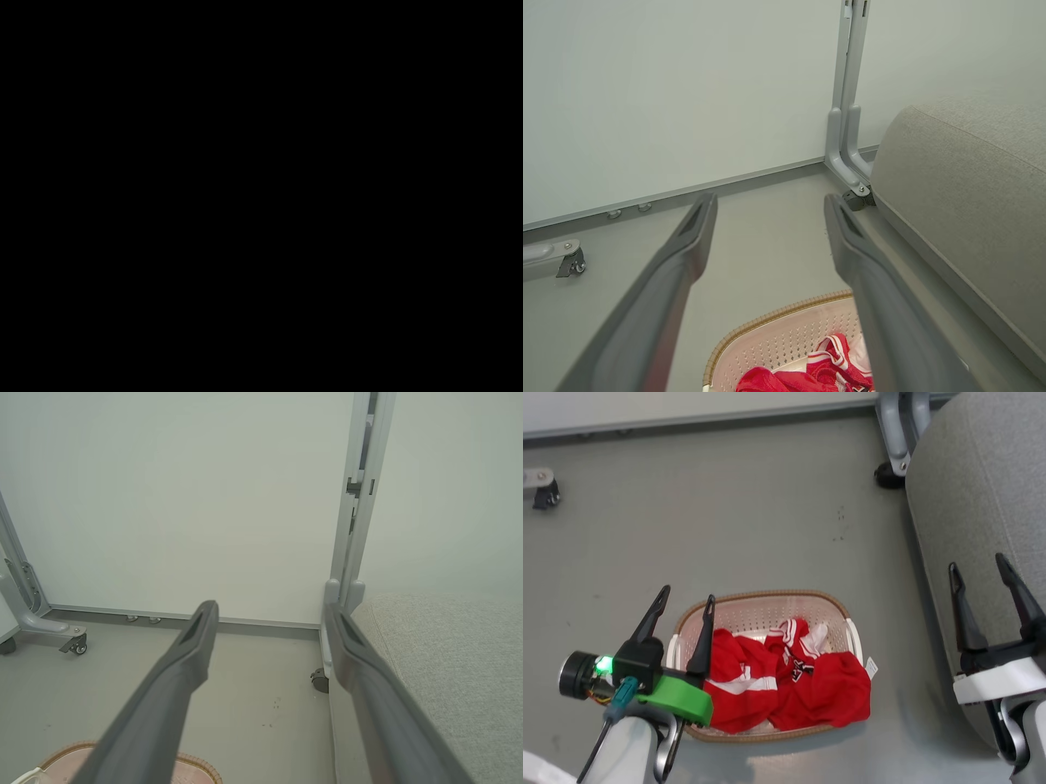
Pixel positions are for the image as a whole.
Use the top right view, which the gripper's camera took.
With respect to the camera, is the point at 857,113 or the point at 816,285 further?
the point at 857,113

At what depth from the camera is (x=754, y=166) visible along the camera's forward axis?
0.783 metres

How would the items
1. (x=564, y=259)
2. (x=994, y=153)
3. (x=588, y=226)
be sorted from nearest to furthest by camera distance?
(x=994, y=153) → (x=564, y=259) → (x=588, y=226)

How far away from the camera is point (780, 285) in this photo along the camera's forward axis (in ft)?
1.945

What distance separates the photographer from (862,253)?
78 mm

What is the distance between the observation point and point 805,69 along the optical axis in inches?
26.47

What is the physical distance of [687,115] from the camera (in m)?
0.621

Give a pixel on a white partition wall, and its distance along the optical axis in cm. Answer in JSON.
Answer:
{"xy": [633, 109], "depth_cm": 56.4}

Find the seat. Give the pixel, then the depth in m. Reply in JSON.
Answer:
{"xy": [1002, 196], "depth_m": 0.396}

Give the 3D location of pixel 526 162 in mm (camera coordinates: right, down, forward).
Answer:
(-577, -74, 533)

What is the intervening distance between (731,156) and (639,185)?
0.255m

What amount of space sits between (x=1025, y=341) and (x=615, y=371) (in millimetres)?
558

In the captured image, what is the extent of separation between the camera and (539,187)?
0.574m

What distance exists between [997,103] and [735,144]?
561 mm

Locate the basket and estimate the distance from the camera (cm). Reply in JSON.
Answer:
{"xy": [774, 342], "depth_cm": 42.2}

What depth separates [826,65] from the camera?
2.257ft

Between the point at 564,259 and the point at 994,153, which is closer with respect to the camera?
the point at 994,153

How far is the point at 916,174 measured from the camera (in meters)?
0.531

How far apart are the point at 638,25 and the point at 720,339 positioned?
628mm

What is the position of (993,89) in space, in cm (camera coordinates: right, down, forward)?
(40.8, -20.9, 53.1)
